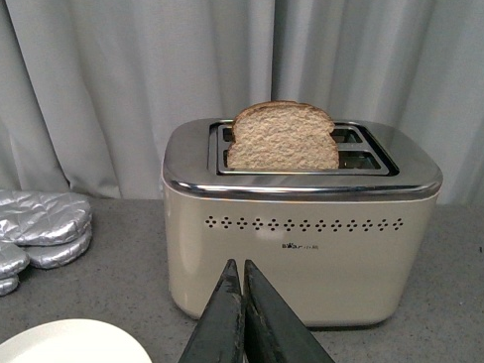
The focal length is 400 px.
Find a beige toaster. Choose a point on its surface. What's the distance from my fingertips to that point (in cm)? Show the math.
Where the fingertips would meet: pixel (227, 269), depth ≈ 10.0 cm
Beige toaster: pixel (301, 226), depth ≈ 33.7 cm
Forward = object depth - fingertip depth = 33.7 - 10.0 = 23.7 cm
Right of the fingertips ≈ 8.1 cm
Down from the fingertips ≈ 1.6 cm
Straight-line distance = sqrt(forward^2 + right^2 + down^2) = sqrt(23.7^2 + 8.1^2 + 1.6^2) = 25.1 cm
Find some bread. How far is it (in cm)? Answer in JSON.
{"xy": [285, 137], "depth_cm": 35.4}
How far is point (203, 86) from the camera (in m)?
0.528
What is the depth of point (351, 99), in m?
0.567
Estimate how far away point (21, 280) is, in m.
0.486
